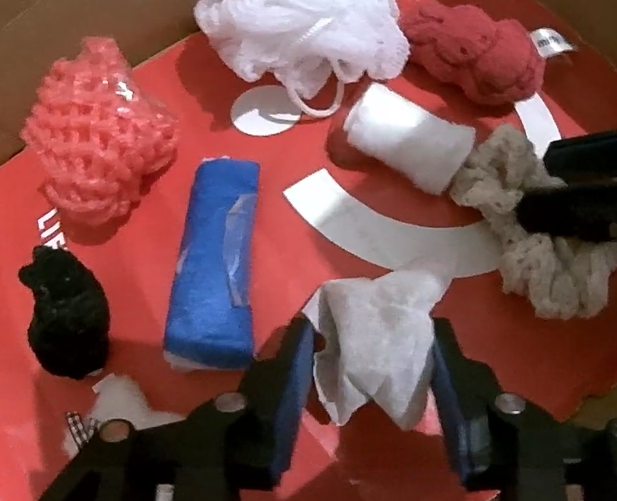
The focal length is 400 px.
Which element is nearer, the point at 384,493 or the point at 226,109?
the point at 384,493

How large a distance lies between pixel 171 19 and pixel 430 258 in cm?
17.7

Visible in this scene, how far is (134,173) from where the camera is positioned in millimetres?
138

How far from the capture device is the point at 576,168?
119mm

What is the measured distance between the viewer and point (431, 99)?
0.544ft

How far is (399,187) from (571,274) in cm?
7.3

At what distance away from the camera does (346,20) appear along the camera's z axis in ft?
0.43

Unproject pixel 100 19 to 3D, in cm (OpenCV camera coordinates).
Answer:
(-10.8, -11.0, 15.1)

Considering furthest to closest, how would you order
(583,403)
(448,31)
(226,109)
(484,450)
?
1. (226,109)
2. (448,31)
3. (583,403)
4. (484,450)

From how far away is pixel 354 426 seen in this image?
0.12 m

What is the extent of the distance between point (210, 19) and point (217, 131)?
0.05 metres

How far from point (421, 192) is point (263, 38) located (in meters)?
0.09

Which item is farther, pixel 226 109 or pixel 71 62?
pixel 226 109

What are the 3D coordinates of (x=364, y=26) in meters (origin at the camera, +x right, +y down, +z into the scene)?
(0.020, -0.088, 0.137)

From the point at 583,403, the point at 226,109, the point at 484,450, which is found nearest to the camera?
the point at 484,450

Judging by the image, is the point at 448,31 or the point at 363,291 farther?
the point at 448,31

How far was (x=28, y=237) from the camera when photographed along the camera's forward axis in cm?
16.0

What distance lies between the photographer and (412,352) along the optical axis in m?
0.10

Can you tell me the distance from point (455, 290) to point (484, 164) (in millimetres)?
49

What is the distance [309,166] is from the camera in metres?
0.16

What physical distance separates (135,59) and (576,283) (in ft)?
0.76

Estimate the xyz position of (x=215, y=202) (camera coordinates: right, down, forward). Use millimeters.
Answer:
(-33, -16, 136)

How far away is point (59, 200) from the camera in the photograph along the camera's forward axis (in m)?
0.13
